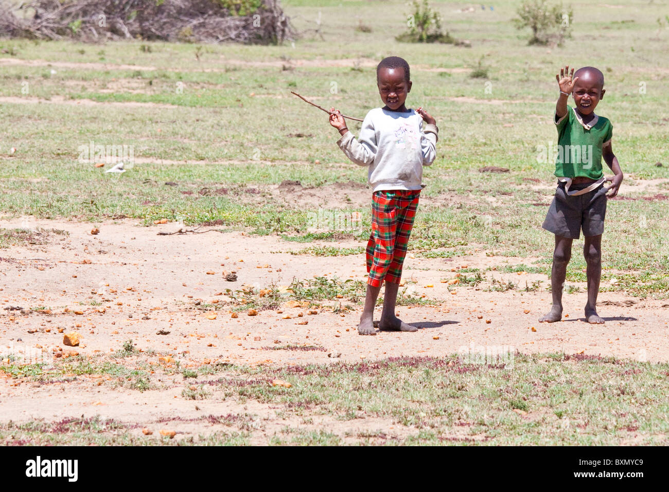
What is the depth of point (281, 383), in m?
10.52
